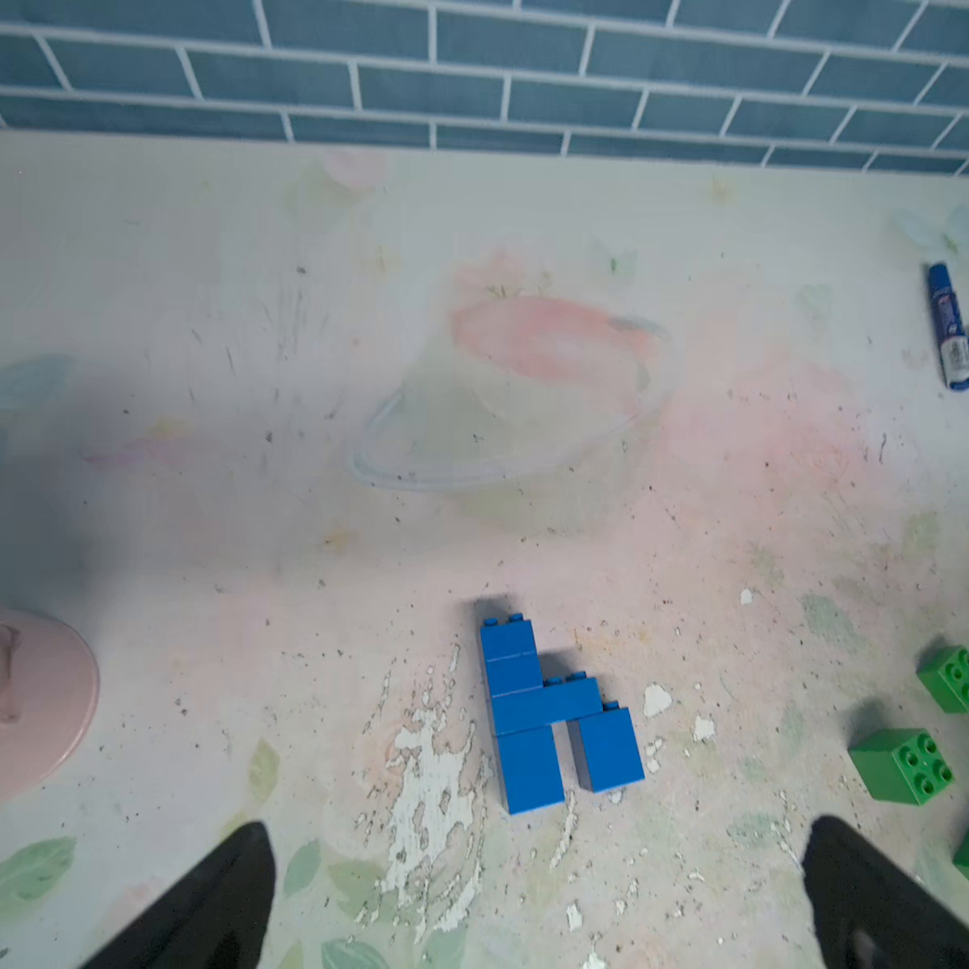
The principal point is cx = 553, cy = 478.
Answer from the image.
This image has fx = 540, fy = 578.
Give three numbers, x, y, z, in cm: the position of the blue lego assembly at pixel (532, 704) relative to the camera, with axes x right, y forward, z up. -> (-0.4, 31.1, -10.0)
